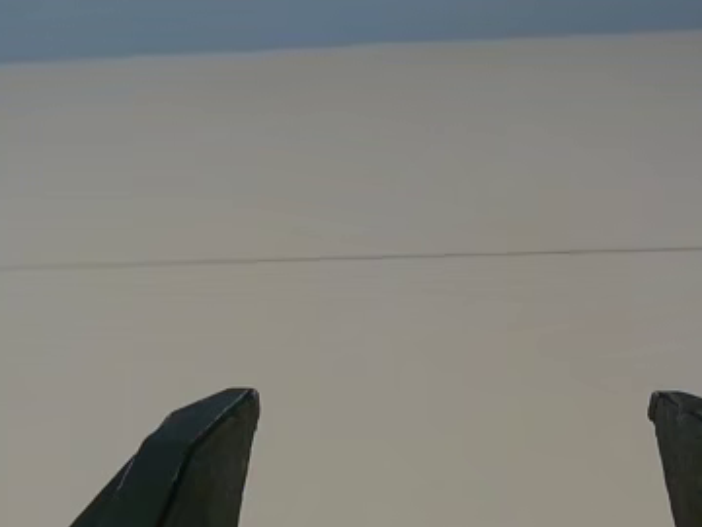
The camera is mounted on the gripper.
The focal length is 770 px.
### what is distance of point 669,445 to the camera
~11.4 cm

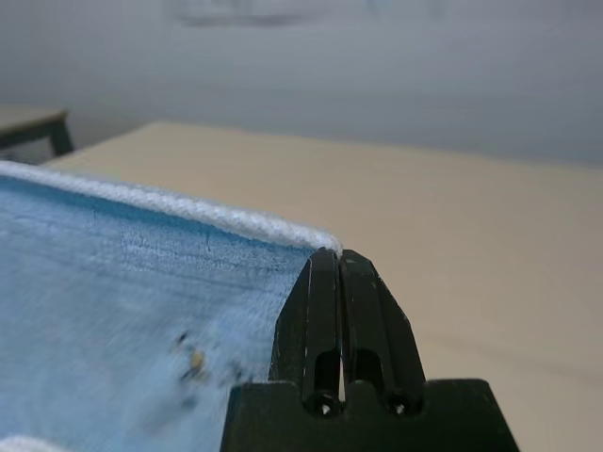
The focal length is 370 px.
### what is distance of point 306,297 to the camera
~9.8 cm

